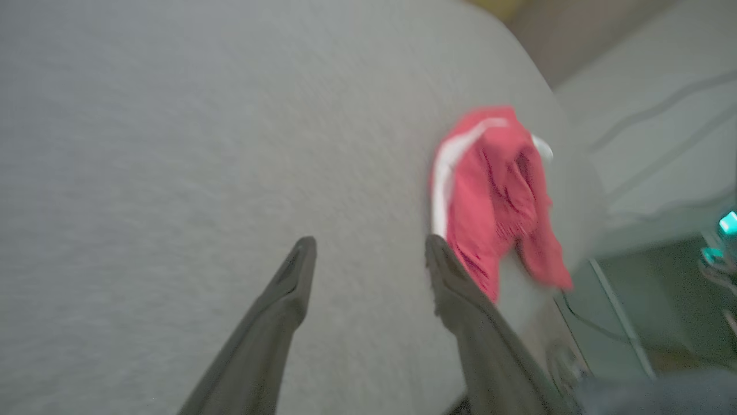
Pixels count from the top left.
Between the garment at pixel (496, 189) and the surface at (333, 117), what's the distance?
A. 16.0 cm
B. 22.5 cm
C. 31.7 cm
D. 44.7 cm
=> A
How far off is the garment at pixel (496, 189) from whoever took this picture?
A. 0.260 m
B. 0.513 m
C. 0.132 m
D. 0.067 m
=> A
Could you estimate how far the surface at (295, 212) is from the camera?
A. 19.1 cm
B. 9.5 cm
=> A
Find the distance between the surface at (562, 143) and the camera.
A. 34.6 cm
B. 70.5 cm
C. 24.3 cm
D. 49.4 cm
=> D
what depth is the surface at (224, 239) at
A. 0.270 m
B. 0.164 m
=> B
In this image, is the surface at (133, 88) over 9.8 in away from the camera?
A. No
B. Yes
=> A
